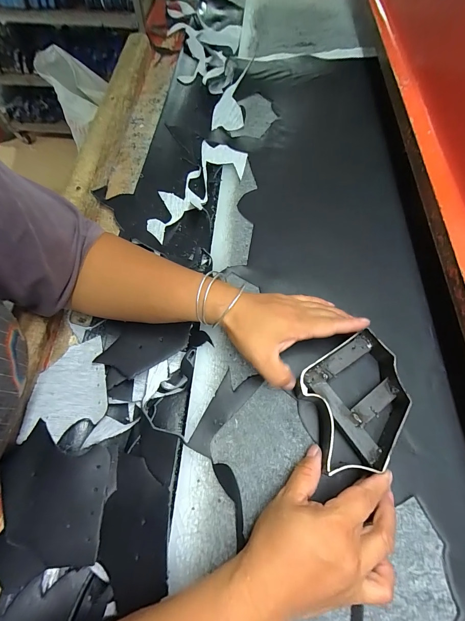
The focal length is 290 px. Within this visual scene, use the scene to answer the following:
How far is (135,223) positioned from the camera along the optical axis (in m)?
0.43

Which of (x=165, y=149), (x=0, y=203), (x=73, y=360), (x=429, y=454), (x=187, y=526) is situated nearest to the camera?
(x=0, y=203)

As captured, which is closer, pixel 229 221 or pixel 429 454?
pixel 429 454

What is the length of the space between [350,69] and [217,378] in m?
0.70

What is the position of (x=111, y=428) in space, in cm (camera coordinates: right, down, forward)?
(-13.4, 13.1, 31.8)

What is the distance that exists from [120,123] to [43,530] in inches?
22.79

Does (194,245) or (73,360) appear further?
(194,245)

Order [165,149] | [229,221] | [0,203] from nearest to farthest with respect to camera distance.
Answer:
[0,203] → [229,221] → [165,149]

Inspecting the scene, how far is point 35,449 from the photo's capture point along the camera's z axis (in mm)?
297

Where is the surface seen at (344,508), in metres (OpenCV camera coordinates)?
(0.089, 0.158, 0.229)

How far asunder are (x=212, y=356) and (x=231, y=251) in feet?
0.50

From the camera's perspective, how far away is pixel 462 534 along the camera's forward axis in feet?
0.88

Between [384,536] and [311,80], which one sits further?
[311,80]

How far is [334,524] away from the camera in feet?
0.72

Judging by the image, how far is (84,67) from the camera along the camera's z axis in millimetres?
1316

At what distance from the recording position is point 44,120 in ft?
5.24

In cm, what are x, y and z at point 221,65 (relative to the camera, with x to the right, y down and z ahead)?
(-2.4, -52.1, 61.0)

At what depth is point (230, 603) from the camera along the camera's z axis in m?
0.20

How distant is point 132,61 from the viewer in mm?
537

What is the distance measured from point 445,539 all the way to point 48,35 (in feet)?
7.35

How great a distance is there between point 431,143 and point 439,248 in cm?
17.0

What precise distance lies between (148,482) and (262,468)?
11.8cm

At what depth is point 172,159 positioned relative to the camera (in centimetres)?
51.8
